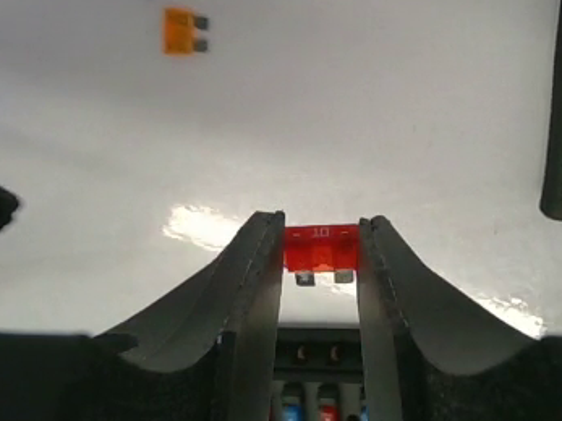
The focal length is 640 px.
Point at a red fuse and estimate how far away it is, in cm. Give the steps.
Location: (323, 240)
Edge pixels: (320, 225), (322, 272)
Size in the image = sqrt((322 - 320)**2 + (272 - 225)**2) = 47 px
Real size ~ 1.1 cm
Depth = focal length * real size / size in the image = 640 * 1.1 / 47 = 15.0 cm
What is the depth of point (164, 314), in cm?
8.5
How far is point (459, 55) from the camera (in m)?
0.24
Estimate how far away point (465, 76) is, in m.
0.24
